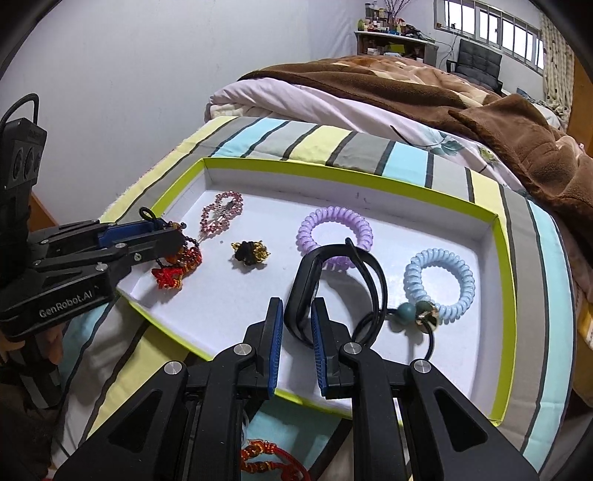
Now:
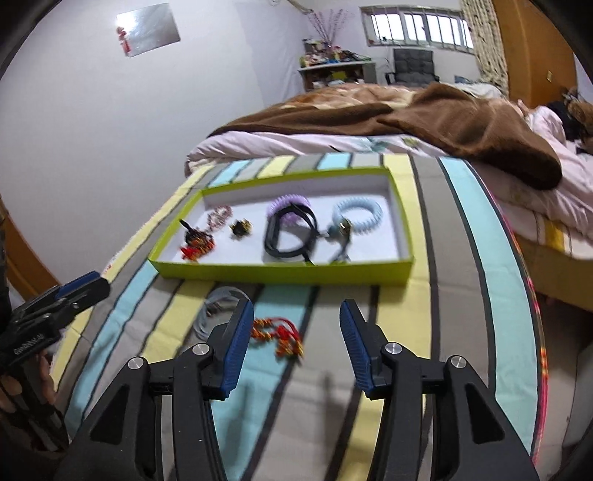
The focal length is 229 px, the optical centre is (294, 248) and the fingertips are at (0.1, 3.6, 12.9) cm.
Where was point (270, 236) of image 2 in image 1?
[299, 299]
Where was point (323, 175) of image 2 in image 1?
[394, 188]
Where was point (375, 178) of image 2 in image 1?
[474, 223]
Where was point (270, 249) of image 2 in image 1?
[295, 333]
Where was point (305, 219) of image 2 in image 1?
[364, 274]
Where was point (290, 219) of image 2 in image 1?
[336, 262]
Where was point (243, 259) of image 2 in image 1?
[242, 313]
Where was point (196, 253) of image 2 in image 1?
[175, 275]
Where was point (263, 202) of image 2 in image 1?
[294, 201]
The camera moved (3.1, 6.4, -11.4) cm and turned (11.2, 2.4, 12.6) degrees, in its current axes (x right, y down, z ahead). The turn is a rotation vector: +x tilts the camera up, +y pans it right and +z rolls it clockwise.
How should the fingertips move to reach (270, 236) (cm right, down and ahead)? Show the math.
Same point in image 1: (299, 299)
Lens distortion: small
Without the rotation = (299, 299) rotated by (-11.2, -2.4, -12.6) degrees = (306, 347)
Shift in y = 347 − 236 = 111 px
Pixels from centre = 347 − 248 = 99 px
Depth = (focal length × move down − pixels from centre × move ahead) / shift = (229 × 6.4 − 99 × (-11.4)) / 111 = (1465.6 − (-1128.6)) / 111 = 2594.2 / 111 = 23.4 cm
Right of the camera = (x − centre x) × depth / focal length = (270 − 294) × 23.4 / 229 = -2.5 cm
Down from the camera = (y − centre y) × depth / focal length = (236 − 248) × 23.4 / 229 = -1.2 cm
Offset = (right, down, depth) − fingertips = (-2.5, -1.2, 23.4) − (0.1, 3.6, 12.9) = (-2.6, -4.8, 10.5) cm
Would the fingertips close on that exact spot? no
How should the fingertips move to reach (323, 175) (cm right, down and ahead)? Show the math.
Same point in image 1: (394, 188)
Lens distortion: too large to triangulate
Depth by eye ≈ 27.9 cm
Right of the camera ≈ 3.7 cm
Down from the camera ≈ -9.4 cm
Offset = (right, down, depth) − fingertips = (3.7, -9.4, 27.9) − (0.1, 3.6, 12.9) = (3.6, -13.0, 15.0) cm
Would the fingertips close on that exact spot? no
